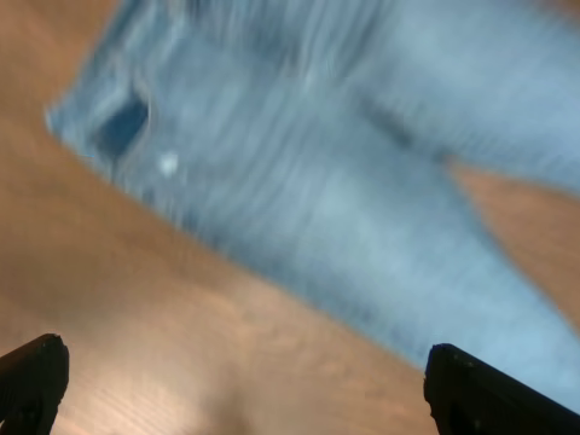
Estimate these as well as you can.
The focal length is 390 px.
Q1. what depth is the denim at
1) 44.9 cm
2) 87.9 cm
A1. 1

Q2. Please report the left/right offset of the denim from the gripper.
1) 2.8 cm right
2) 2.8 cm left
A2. 1

